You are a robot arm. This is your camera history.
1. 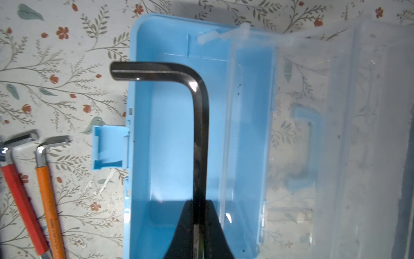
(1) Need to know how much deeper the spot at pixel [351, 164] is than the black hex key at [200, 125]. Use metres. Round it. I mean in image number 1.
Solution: 0.19 metres.
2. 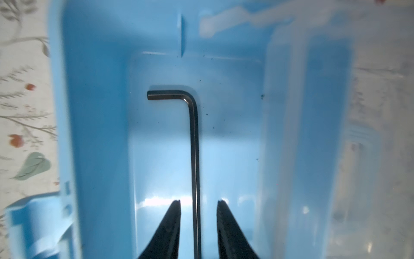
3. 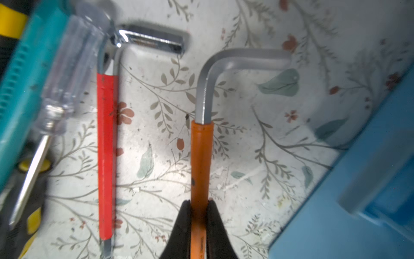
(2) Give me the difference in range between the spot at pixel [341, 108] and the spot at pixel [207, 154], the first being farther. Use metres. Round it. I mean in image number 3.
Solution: 0.05 metres.
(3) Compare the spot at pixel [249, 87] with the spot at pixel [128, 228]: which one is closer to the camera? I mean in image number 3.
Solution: The spot at pixel [249, 87].
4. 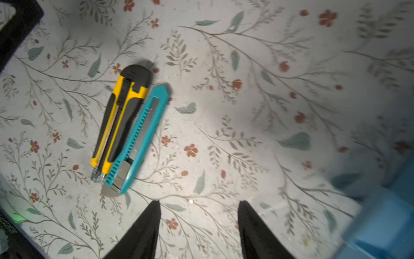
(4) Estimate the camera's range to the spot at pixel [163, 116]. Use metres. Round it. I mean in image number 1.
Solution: 0.22 metres.
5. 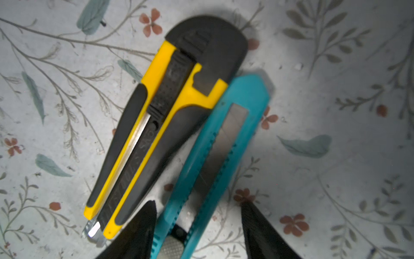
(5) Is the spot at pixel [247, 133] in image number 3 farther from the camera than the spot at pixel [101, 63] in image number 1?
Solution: No.
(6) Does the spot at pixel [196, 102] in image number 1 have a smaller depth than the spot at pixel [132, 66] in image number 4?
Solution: Yes.
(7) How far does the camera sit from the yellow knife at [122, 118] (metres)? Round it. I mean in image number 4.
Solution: 0.18 metres.
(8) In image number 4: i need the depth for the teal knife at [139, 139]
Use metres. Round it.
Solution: 0.19 metres.
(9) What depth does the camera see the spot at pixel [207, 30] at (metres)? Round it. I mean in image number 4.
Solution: 0.18 metres.
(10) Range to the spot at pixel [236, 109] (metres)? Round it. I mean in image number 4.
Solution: 0.17 metres.
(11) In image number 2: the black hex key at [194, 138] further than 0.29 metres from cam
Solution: No.
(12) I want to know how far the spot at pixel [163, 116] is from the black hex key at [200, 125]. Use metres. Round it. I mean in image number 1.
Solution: 0.15 metres.
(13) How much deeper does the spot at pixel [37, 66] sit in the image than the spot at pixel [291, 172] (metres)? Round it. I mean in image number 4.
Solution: 0.06 metres.
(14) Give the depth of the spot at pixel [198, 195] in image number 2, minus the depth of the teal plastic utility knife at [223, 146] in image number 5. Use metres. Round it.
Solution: 0.06 metres.
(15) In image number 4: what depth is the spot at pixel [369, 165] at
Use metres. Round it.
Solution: 0.15 metres.
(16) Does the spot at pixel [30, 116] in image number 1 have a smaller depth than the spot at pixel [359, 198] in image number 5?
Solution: No.
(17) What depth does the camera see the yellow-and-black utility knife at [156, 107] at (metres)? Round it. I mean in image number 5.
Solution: 0.08 metres.
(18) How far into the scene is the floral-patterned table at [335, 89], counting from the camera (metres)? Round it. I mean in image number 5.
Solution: 0.08 metres.
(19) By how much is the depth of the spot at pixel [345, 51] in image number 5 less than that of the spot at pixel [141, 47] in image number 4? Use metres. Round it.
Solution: 0.12 metres.
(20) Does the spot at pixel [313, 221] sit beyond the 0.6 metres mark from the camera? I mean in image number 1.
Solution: No.
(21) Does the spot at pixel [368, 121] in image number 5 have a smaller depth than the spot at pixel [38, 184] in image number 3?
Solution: Yes.
